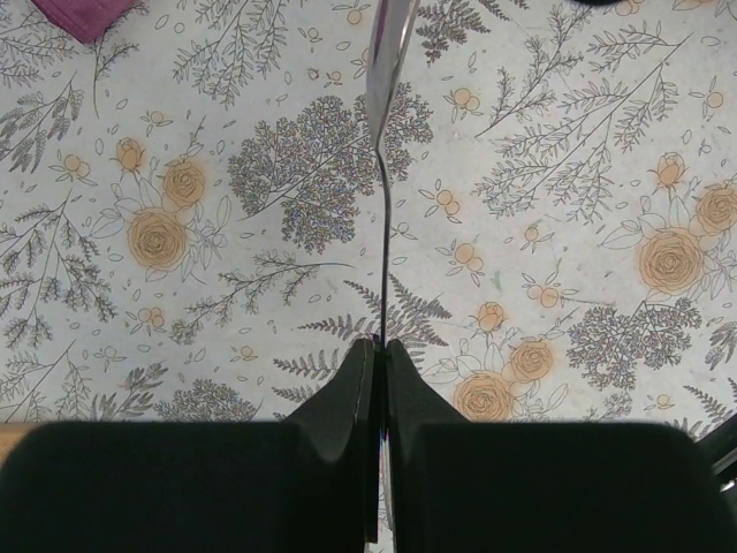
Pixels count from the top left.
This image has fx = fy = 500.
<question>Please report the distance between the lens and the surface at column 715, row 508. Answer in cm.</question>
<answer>3.0</answer>
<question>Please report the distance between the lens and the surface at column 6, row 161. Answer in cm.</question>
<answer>32.7</answer>
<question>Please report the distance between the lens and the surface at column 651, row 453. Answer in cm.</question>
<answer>3.2</answer>
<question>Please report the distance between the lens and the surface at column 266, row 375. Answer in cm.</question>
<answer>33.2</answer>
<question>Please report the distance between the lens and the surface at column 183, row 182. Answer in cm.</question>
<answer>31.8</answer>
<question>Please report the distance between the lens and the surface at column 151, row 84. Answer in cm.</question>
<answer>31.1</answer>
